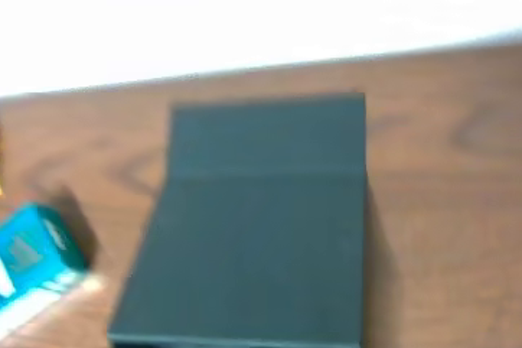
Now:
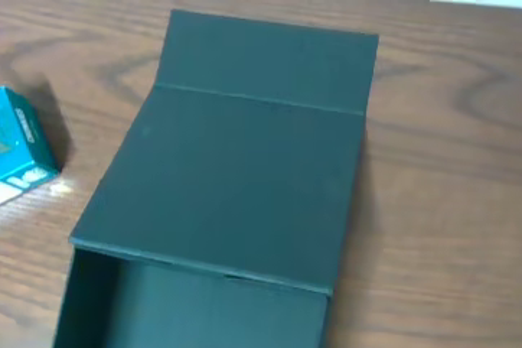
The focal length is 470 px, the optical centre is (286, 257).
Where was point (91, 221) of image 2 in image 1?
[124, 315]
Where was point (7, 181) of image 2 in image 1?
[44, 286]
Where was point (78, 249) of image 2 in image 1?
[115, 343]
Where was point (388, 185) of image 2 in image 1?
[400, 231]
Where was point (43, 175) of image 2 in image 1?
[76, 276]
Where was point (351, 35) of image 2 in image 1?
[339, 97]
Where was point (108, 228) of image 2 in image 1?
[141, 319]
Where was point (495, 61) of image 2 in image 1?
[481, 96]
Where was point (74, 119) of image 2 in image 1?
[97, 219]
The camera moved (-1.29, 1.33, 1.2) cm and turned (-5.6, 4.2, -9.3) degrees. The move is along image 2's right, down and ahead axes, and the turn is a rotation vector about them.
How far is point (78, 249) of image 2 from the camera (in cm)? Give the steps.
In image 1: (115, 343)
Lens distortion: small
Corrected for the turn = (115, 343) rotated by (5.6, -4.2, 9.3) degrees = (69, 266)
Parallax in y = 266 - 249 = 17 px
Pixels from centre = 266 - 257 = 9 px
Depth = (focal length * move down - pixels from centre * move ahead) / parallax = (470 * 1.33 - 9 * 1.2) / 17 = (625.1 - 10.8) / 17 = 614.3 / 17 = 36.1 cm
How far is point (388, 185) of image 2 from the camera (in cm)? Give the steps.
In image 1: (400, 231)
Lens distortion: small
Corrected for the turn = (400, 231) rotated by (5.6, -4.2, 9.3) degrees = (371, 201)
Parallax in x = 371 - 388 = -17 px
Pixels from centre = 371 - 286 = 85 px
Depth = (focal length * move right - pixels from centre * move ahead) / parallax = (470 * (-1.29) - 85 * 1.2) / (-17) = (-606.3 - 102) / (-17) = -708.3 / (-17) = 41.7 cm
